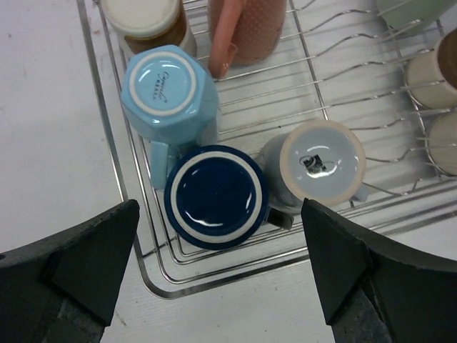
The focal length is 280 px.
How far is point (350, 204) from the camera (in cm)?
32.9
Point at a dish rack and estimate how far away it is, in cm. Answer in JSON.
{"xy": [335, 67], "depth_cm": 34.3}
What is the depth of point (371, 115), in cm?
34.0
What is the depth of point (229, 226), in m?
0.210
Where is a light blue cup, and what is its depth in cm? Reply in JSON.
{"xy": [170, 99], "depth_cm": 19.5}
